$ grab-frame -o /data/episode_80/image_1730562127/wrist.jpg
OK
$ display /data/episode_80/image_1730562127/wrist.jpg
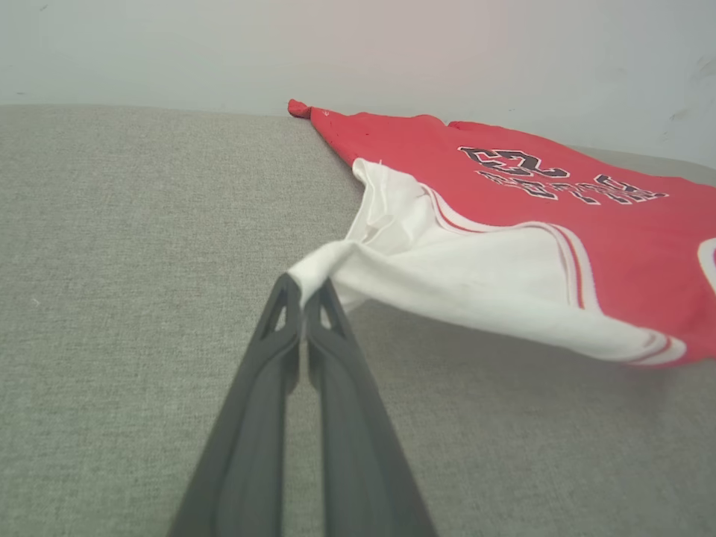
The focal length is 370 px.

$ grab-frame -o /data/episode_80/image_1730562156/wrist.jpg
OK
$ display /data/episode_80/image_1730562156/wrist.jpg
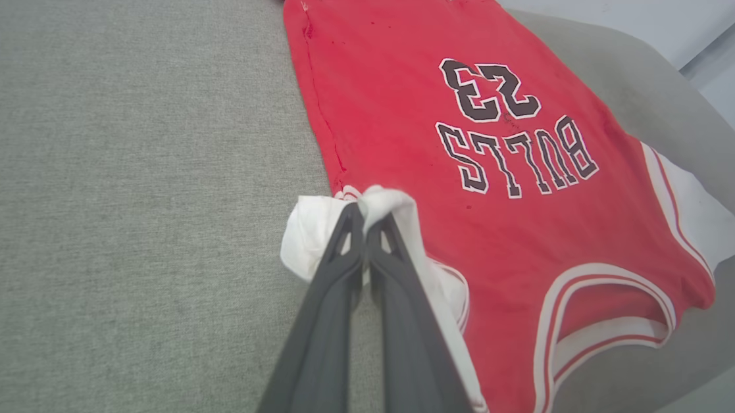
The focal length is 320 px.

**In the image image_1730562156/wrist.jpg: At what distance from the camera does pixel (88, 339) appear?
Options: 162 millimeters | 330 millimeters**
162 millimeters

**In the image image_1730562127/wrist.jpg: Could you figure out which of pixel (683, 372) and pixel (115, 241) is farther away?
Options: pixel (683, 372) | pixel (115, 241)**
pixel (683, 372)

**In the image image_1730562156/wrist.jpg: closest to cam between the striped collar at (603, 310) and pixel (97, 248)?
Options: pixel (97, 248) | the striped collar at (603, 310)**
pixel (97, 248)

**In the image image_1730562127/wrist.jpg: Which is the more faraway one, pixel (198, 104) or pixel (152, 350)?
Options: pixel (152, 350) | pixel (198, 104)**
pixel (198, 104)

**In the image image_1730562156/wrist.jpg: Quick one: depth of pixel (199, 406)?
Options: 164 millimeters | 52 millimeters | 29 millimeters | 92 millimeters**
164 millimeters

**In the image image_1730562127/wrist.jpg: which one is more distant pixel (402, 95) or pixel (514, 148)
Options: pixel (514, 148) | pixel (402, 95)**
pixel (402, 95)

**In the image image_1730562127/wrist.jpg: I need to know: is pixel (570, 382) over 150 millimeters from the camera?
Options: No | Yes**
Yes

